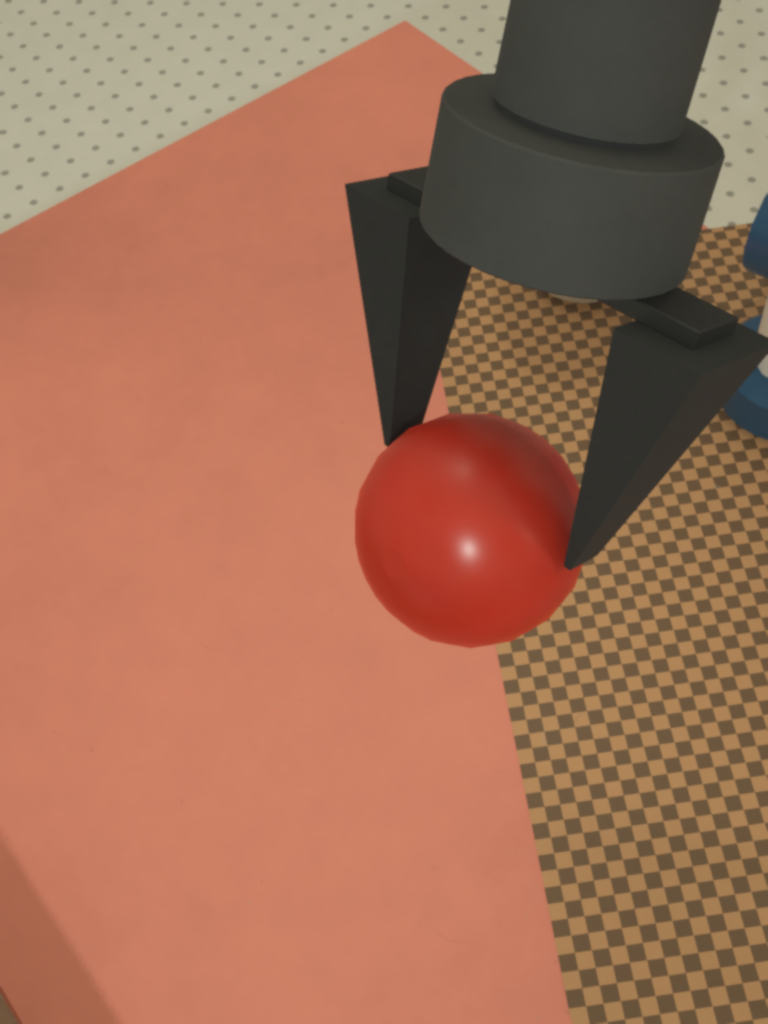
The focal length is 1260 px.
Seen from the camera, the spot at pixel (101, 479) lies at a depth of 80 cm.
The range from the camera to the spot at pixel (574, 457) is 79 cm.
Of the spot at pixel (463, 416) and the spot at pixel (332, 687), nearest the camera position is the spot at pixel (463, 416).
The estimated depth of the spot at pixel (755, 390) from the camera is 76 cm.
Relative to the camera, the spot at pixel (542, 572) sits at a depth of 41 cm.
The distance between the lens and the spot at pixel (758, 316) is 80 cm.
